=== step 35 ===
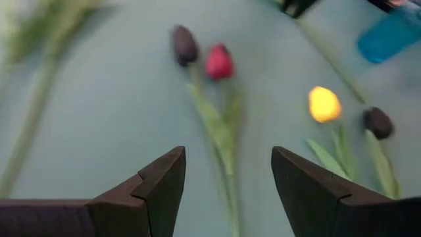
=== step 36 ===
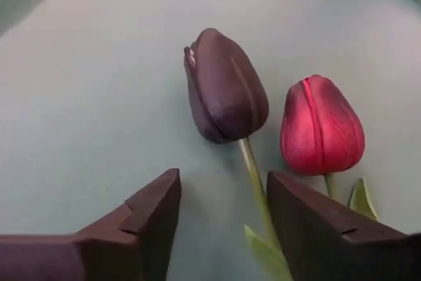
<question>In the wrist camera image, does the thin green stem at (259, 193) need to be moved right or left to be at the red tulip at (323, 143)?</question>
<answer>right</answer>
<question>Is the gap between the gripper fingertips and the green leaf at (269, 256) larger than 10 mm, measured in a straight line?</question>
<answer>yes</answer>
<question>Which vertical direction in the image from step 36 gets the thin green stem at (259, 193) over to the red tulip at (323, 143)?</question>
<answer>up</answer>
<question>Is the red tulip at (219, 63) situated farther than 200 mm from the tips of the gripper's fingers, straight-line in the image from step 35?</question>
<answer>no</answer>
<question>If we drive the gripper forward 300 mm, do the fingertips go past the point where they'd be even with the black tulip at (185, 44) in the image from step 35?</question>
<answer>yes</answer>
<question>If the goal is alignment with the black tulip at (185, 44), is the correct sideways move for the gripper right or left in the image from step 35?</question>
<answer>left</answer>
